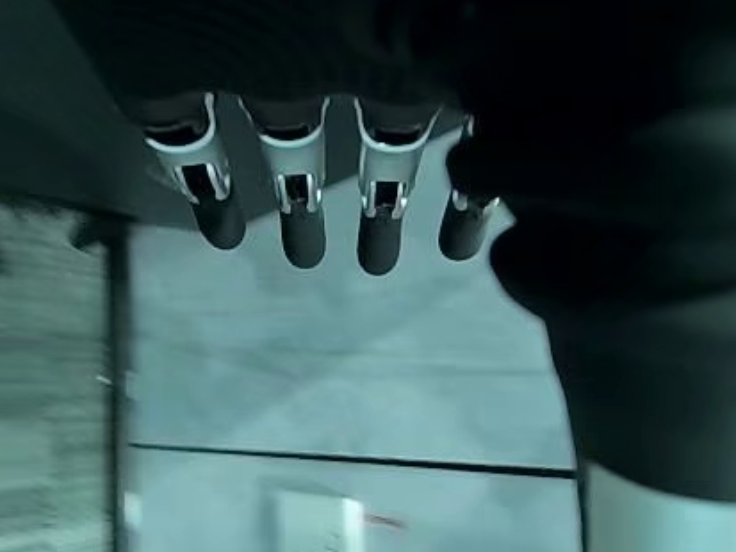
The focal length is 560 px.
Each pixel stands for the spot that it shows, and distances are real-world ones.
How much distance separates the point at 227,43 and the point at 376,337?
1.248 ft

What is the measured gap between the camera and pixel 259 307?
22.29 inches

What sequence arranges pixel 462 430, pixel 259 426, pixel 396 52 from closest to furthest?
pixel 396 52 < pixel 462 430 < pixel 259 426

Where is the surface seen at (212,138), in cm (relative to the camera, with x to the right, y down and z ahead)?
(-4.0, -3.5, 14.7)

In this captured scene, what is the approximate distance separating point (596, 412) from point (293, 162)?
114 mm

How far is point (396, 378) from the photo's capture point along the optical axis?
0.435m

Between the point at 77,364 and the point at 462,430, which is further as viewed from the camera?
the point at 77,364

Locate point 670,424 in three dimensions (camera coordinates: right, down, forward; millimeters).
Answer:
(38, 19, 70)

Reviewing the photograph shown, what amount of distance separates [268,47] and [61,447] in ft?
2.353

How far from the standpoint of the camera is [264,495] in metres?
0.525

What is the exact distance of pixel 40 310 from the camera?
2.183ft

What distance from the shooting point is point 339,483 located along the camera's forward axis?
462 millimetres

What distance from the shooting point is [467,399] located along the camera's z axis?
0.388 m

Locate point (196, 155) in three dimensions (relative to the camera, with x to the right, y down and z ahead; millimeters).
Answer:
(-45, -31, 151)

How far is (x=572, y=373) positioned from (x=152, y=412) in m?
0.699

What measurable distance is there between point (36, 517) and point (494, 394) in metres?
0.567

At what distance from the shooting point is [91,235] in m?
0.736

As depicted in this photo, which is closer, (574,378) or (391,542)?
(574,378)

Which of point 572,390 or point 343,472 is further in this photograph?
point 343,472

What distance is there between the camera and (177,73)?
92 mm

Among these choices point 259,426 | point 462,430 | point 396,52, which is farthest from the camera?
point 259,426

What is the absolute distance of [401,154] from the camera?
0.162 meters

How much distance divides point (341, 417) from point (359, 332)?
0.251 ft
